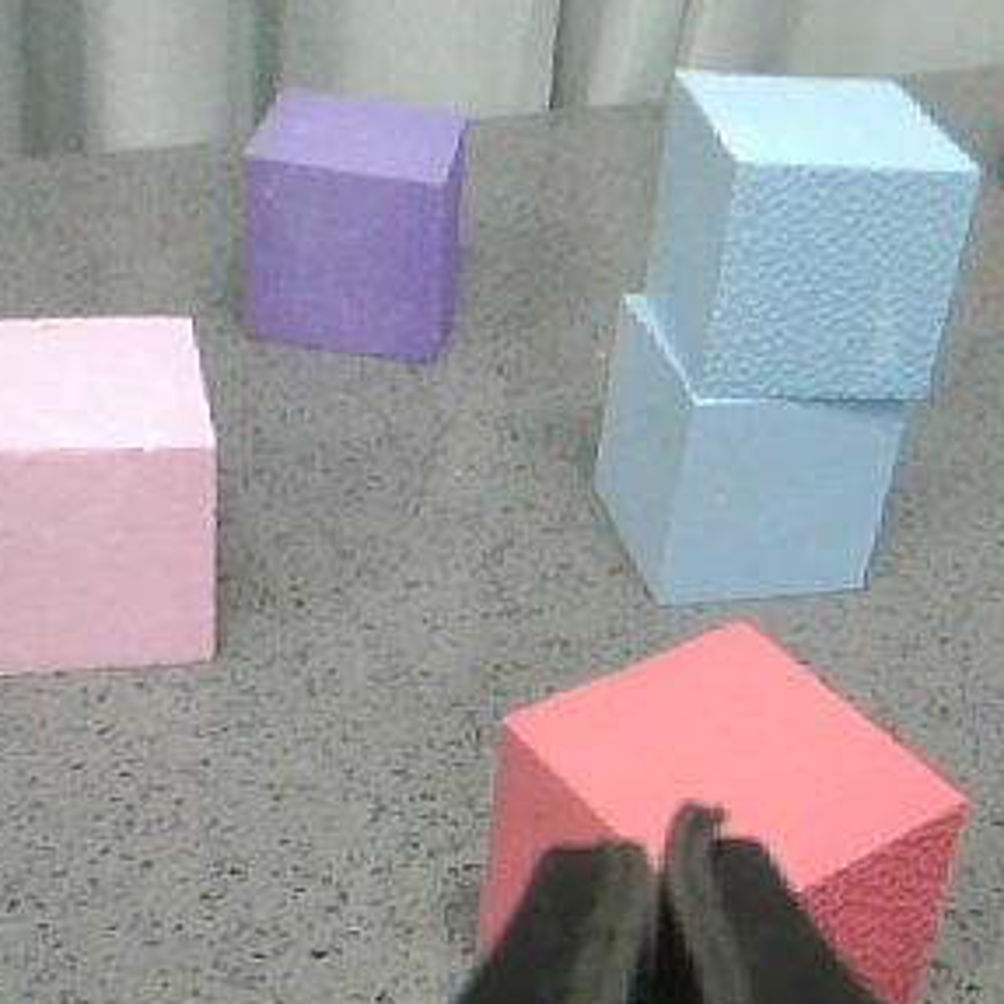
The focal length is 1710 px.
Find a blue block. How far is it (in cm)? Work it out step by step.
Position in the image: (736, 495)
Edge pixels: (603, 435), (880, 509)
Size in pixels = sqrt((880 - 603)^2 + (509 - 435)^2) = 287 px
Physical size: about 7.8 cm
Depth = focal length * physical size / size in pixels = 1710 * 7.8 / 287 = 46.5 cm
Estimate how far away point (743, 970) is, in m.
0.099
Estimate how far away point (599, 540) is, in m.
0.466
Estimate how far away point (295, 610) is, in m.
0.424
